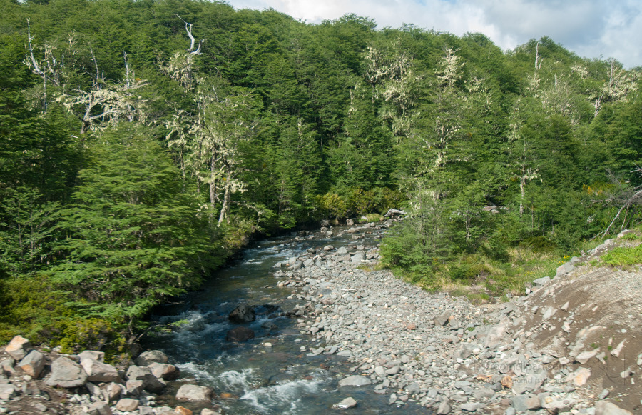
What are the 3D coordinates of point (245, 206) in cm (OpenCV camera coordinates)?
(-597, -11, 3031)

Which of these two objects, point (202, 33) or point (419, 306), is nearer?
point (419, 306)

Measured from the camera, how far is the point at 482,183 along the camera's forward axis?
1036 inches

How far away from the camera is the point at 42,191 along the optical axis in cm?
1482

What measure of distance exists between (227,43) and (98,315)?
6444cm

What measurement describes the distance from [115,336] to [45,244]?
15.8ft

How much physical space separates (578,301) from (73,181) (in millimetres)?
19364

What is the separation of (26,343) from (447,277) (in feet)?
52.6

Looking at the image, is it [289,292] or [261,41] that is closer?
[289,292]

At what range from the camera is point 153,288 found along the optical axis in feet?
40.5

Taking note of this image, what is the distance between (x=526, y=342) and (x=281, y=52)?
69.2m

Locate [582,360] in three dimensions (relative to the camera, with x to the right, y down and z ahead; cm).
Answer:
(662, 386, 967)

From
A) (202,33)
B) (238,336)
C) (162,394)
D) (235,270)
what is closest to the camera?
(162,394)

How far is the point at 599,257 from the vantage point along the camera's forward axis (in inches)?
562

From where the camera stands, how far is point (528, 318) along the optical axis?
1253cm

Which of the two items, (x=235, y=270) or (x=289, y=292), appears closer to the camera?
(x=289, y=292)

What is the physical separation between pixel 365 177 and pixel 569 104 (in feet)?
87.0

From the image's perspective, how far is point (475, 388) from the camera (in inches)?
404

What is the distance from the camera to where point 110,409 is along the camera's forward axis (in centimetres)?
849

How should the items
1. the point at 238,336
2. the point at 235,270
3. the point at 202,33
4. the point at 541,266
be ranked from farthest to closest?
the point at 202,33 > the point at 235,270 > the point at 541,266 > the point at 238,336

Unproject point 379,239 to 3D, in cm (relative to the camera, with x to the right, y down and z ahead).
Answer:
(487, 266, 3164)

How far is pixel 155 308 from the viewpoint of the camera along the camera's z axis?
55.9ft

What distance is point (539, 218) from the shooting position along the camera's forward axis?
22562 millimetres
